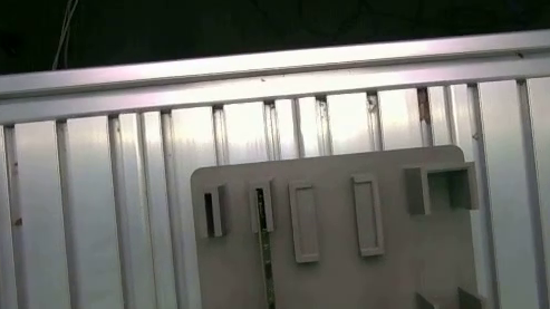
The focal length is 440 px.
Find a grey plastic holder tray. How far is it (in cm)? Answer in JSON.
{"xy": [370, 228], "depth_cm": 32.3}
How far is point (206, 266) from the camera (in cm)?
32.7
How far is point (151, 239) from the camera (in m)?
0.34
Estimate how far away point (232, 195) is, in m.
0.33
